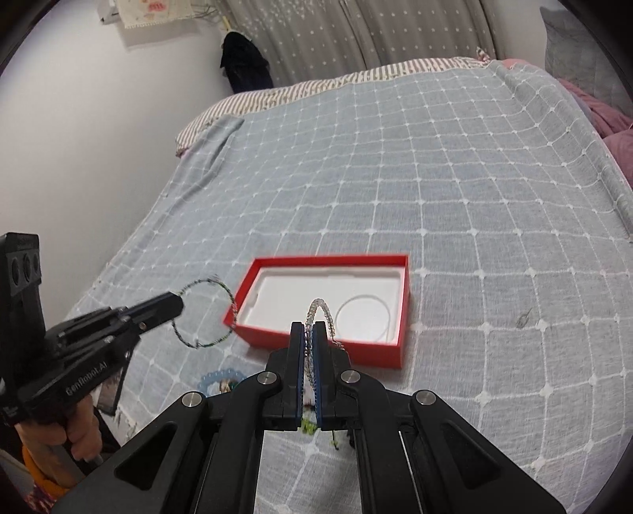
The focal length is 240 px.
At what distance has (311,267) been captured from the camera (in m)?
0.278

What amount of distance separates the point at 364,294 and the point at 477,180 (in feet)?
1.077

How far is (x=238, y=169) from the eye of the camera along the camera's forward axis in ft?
2.518

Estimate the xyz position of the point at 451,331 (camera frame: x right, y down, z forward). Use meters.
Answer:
(0.143, 0.065, 0.211)

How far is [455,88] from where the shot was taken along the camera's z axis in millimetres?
493

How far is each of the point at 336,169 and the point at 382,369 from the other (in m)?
0.434

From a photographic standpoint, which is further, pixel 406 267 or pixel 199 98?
pixel 199 98

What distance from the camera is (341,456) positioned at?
16.7 cm

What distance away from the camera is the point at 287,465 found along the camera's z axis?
6.86 inches

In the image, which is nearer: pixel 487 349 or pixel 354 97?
pixel 487 349

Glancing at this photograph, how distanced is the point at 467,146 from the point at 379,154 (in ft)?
0.720

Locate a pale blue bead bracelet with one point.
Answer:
(217, 377)

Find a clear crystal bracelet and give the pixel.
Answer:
(320, 311)

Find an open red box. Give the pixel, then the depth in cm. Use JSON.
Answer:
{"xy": [369, 354], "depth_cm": 19.5}

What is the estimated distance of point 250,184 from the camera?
63.0cm

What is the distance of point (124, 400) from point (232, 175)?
28.02 inches

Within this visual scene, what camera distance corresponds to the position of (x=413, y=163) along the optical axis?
0.441 metres

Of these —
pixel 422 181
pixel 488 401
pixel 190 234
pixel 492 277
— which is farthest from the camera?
pixel 190 234

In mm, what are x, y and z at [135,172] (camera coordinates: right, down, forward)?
(-1162, -634, 1229)

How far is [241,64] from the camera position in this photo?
170.1cm
